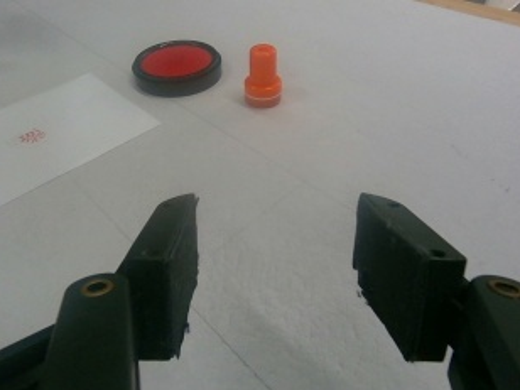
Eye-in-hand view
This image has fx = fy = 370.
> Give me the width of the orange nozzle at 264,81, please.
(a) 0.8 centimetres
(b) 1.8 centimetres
b
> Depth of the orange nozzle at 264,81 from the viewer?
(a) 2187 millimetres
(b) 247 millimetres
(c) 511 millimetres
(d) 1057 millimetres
b
